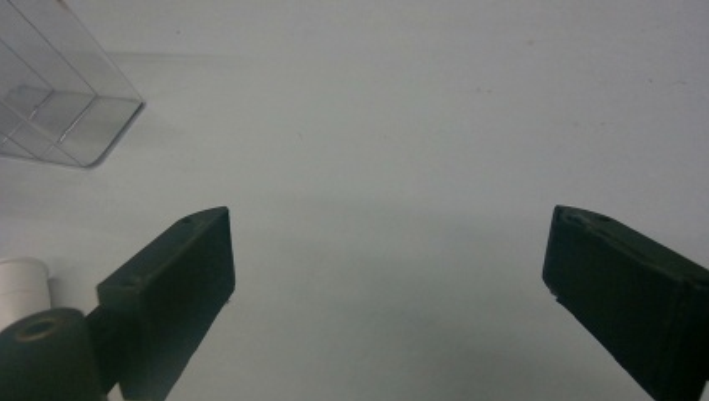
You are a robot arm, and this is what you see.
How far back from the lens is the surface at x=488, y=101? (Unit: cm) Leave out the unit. 19.8
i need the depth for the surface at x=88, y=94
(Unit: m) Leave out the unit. 0.217
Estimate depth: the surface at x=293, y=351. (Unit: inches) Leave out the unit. 5.6
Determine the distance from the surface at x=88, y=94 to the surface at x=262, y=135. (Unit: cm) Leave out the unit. 11.0
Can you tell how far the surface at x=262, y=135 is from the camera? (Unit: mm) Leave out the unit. 210
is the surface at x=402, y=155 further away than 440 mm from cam Nope
